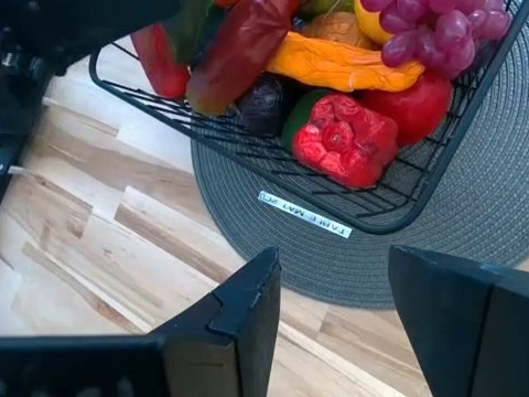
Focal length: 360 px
Relative to the basket near (380, 208), the heaped produce near (254, 29) is on the left in the image.
To be in the horizontal centre of the wrist-camera image, the red pepper near (344, 147) would need to be nudged to the left.
The answer for where the heaped produce near (254, 29) is vertically in the image relative to the basket near (380, 208) is up.
In image terms, the vertical direction the red pepper near (344, 147) must move to reach the basket near (380, 208) is down.
